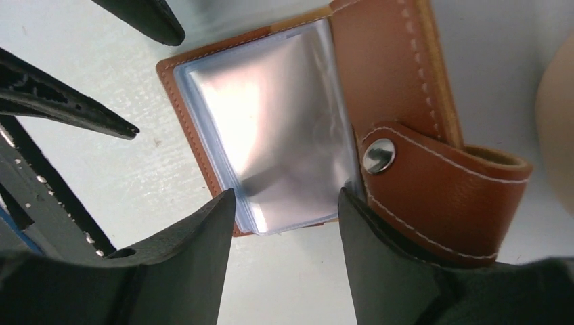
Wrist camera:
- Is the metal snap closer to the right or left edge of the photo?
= right
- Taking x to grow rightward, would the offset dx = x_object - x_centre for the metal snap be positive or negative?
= positive
